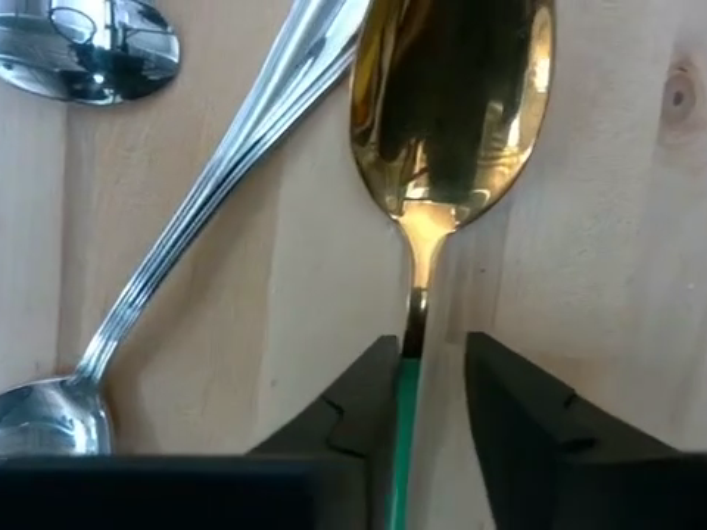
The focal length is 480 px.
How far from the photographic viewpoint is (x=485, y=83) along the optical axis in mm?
98

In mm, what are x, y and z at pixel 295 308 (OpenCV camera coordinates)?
(-14, 11, 117)

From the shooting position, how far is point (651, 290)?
113 millimetres

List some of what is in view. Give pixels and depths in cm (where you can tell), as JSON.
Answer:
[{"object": "green handle", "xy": [408, 427]}, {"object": "gold spoon", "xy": [451, 102], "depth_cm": 10.0}]

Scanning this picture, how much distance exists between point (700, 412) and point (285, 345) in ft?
0.352

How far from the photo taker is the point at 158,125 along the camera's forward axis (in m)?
0.115

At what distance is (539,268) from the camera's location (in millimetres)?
114

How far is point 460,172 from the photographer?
103mm

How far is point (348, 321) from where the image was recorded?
0.383ft

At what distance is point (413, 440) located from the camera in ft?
0.390

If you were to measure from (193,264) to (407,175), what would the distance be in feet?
0.181

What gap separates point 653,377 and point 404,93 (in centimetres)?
9.3

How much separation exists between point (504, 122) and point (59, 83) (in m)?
0.100

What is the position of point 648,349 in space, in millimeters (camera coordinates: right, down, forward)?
(74, 21, 114)

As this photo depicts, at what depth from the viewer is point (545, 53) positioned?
0.098 m
